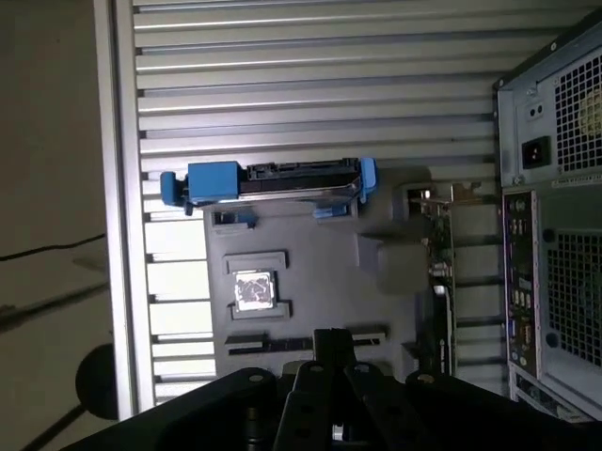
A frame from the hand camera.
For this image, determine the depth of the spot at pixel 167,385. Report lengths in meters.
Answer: 0.36 m
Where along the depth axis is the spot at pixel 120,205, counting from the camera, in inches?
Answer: 14 in
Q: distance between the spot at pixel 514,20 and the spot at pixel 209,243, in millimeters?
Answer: 358 mm
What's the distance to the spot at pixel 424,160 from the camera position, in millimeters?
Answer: 355 mm
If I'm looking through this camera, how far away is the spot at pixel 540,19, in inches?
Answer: 14 in
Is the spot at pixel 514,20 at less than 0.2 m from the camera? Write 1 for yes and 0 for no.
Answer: 0
